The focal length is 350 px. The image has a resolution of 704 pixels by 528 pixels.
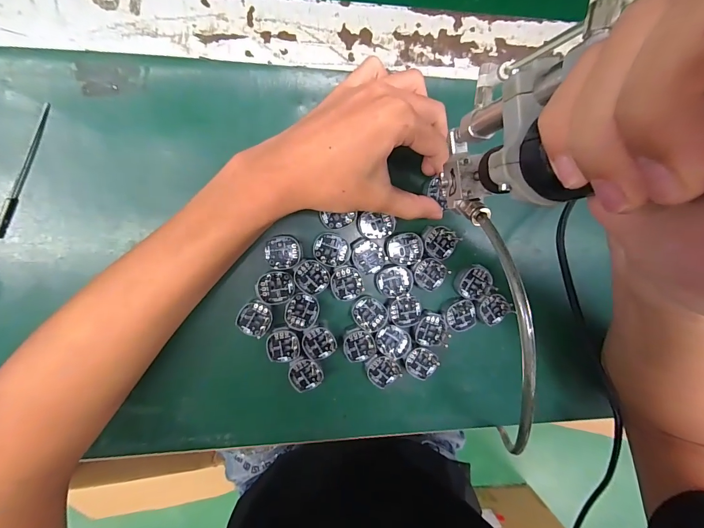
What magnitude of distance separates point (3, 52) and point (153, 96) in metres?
0.094

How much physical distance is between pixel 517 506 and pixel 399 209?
4.307 ft

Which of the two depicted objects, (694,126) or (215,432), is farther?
(215,432)

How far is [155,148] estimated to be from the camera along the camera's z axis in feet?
0.817

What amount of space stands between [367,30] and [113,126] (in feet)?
0.638

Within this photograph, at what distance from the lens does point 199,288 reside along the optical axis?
23.1 cm

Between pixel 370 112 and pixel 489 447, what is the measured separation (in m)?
1.392

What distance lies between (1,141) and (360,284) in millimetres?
265

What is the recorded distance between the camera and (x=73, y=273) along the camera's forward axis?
0.253 m

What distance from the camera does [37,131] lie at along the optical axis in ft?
0.782

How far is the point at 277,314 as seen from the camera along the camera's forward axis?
0.267 metres

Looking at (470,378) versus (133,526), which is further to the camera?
(133,526)

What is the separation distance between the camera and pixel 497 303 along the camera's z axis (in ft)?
0.952

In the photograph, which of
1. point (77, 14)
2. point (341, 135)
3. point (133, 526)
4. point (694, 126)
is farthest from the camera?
point (133, 526)

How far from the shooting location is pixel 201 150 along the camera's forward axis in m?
0.254

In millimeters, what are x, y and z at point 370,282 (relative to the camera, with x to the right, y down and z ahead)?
(15, 14, 275)

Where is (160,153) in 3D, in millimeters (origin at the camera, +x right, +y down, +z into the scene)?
(-138, -79, 250)

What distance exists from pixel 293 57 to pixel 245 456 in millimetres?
479

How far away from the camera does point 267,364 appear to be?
0.283 metres

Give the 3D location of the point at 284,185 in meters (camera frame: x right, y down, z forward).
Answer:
(-0.041, -0.048, 0.212)

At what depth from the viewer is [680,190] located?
0.076 metres

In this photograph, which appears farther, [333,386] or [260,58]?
[333,386]

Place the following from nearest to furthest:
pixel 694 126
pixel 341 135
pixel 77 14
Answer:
pixel 694 126 → pixel 341 135 → pixel 77 14
